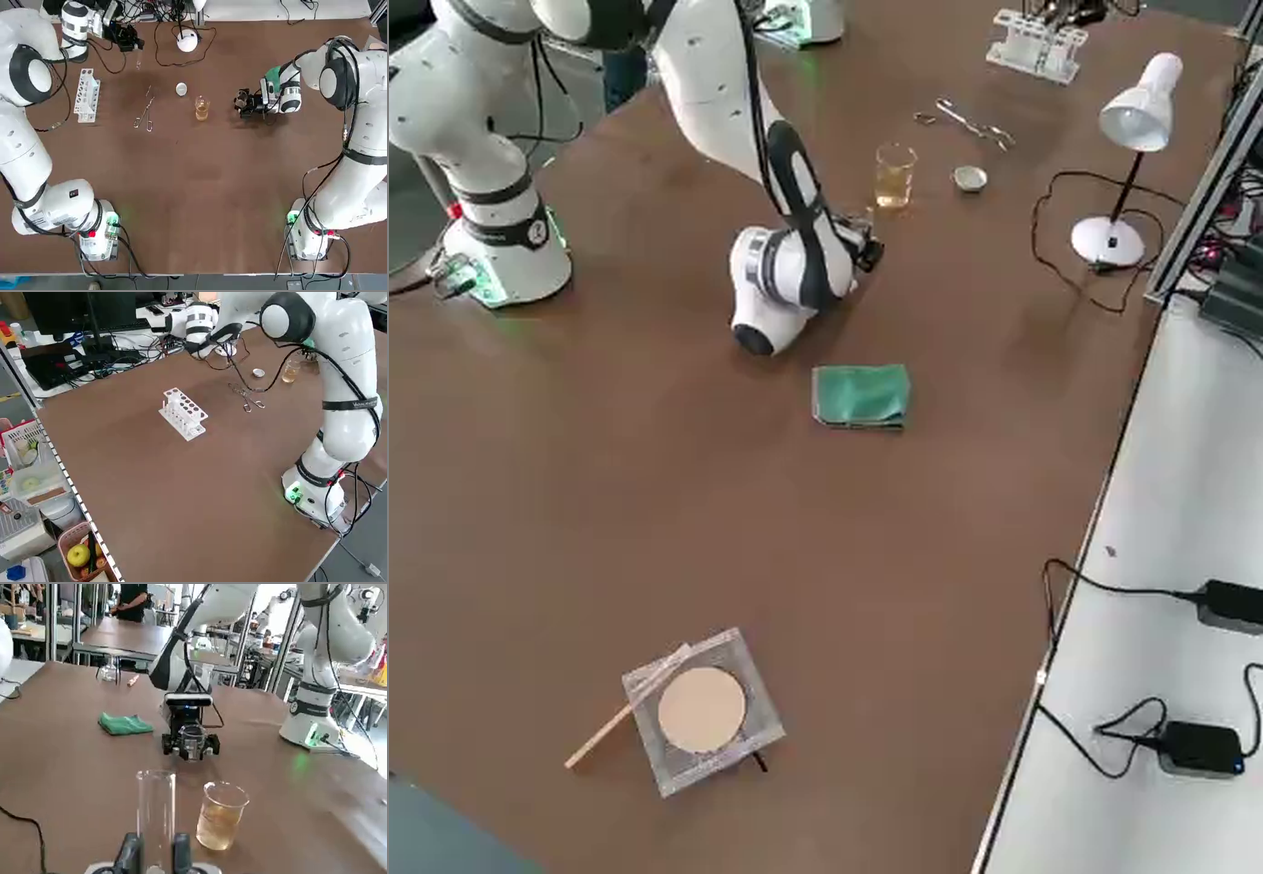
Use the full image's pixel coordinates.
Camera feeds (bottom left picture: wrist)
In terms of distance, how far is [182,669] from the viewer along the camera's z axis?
84.5cm

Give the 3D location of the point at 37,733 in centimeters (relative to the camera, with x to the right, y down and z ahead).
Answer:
(-40.8, 1.3, 78.8)

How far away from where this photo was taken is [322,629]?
3.007 feet

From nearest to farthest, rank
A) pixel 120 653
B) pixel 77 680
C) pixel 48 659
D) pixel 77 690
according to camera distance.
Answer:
pixel 77 690, pixel 77 680, pixel 48 659, pixel 120 653

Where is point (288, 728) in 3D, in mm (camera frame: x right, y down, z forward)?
(329, 0, 1099)

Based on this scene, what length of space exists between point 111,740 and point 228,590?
0.489 metres

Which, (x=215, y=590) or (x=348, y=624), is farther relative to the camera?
(x=348, y=624)

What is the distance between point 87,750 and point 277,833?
484 mm

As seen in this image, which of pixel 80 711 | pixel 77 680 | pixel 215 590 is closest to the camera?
pixel 215 590

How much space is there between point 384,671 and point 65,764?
9.241 feet

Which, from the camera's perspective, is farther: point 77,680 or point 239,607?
point 77,680

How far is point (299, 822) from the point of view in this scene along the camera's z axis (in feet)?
2.148

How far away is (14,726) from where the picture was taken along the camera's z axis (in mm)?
806

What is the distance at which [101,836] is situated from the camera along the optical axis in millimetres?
497

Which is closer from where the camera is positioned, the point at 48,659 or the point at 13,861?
the point at 13,861

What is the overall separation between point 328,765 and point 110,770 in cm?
65.7

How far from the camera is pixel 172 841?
146 millimetres

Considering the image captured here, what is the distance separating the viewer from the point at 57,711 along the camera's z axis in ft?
3.114

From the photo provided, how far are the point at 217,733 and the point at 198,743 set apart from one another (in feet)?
0.963

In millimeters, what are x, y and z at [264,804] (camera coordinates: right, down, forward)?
(156, 169, 693)

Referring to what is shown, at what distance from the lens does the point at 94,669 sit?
151.8 cm

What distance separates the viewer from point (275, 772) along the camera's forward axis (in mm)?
851

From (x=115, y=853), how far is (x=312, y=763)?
691mm
